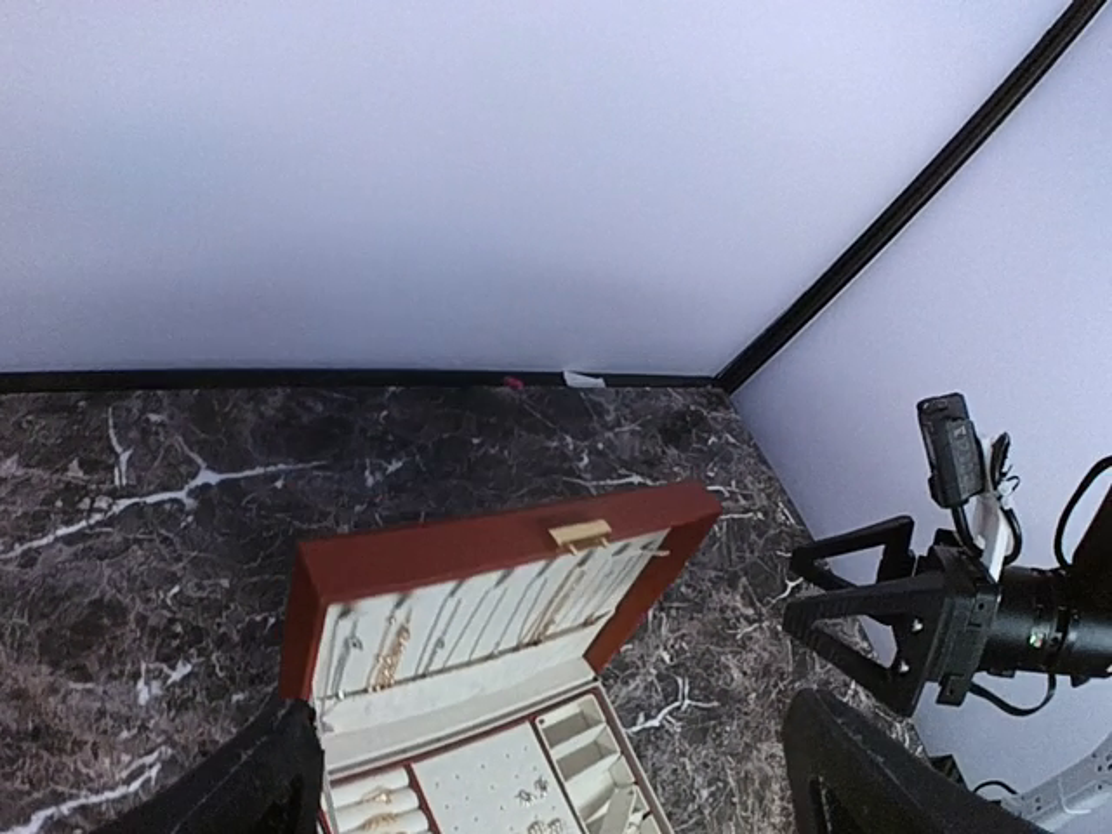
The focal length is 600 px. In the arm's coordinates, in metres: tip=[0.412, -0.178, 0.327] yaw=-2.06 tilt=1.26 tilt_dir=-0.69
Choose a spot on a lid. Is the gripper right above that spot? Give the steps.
Lid: at (476, 615)
Spot straight below the gripper: (285, 821)
Gap right in the image ≈ 0.054 m
Gap up in the image ≈ 0.103 m
Image right, in the arm's axes = (cos(yaw), sin(yaw)) = (cos(-2.06), sin(-2.06)) = (-0.470, -0.883)
Image up, in the arm's axes = (-sin(yaw), cos(yaw)) = (0.883, -0.470)
Move = gap right × image right + gap up × image up = 0.054 × (-0.470, -0.883) + 0.103 × (0.883, -0.470) = (0.066, -0.096) m
Goal = tip + move = (0.412, -0.178) + (0.066, -0.096) = (0.478, -0.274) m
Length of the move = √(0.066² + (-0.096)²) = 0.116 m
Lined up (within 0.02 m)? 0.116 ≥ 0.02, so no
